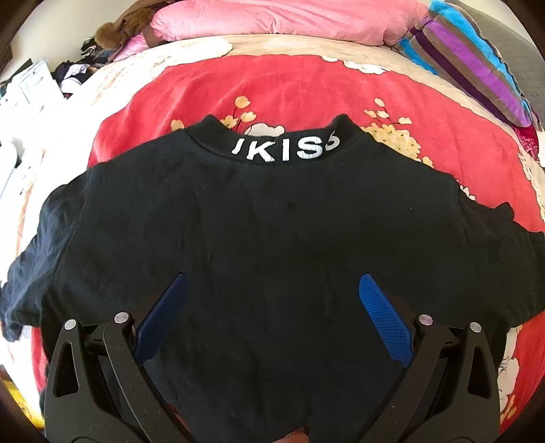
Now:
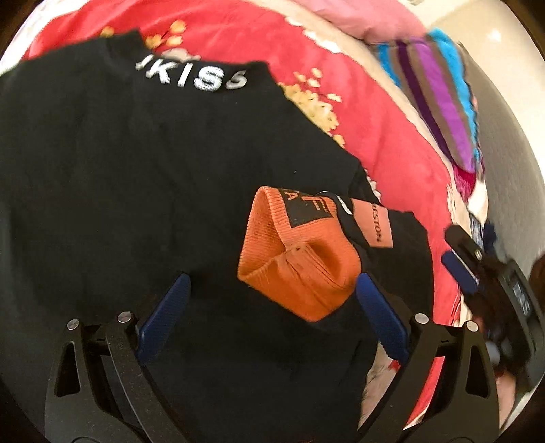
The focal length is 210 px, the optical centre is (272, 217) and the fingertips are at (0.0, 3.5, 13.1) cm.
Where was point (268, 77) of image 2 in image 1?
[355, 128]
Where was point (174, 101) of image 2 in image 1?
[288, 178]
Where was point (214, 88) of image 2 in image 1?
[317, 155]
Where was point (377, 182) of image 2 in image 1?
[468, 187]
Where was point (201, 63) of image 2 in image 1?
[295, 135]
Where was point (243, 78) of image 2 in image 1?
[335, 137]
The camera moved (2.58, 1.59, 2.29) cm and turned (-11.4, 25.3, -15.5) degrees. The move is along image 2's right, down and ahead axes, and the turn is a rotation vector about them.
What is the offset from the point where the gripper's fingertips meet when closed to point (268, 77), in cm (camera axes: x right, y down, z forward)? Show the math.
Match in image 1: (355, 128)
Lens distortion: too large to triangulate
Depth ≈ 15.3 cm
Right of the camera ≈ -0.3 cm
Down from the camera ≈ -12.1 cm
From the fingertips = (right, down, depth) - fingertips = (-0.3, -12.1, 15.3) - (0.0, 3.5, 13.1) = (-0.3, -15.6, 2.2) cm
Is that point where the fingertips would close? no
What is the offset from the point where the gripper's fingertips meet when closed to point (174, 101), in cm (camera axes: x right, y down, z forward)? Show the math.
Match in image 1: (288, 178)
Lens distortion: too large to triangulate
Depth ≈ 11.8 cm
Right of the camera ≈ -6.7 cm
Down from the camera ≈ -8.0 cm
From the fingertips = (right, down, depth) - fingertips = (-6.7, -8.0, 11.8) - (0.0, 3.5, 13.1) = (-6.7, -11.5, -1.3) cm
Is that point where the fingertips would close? no
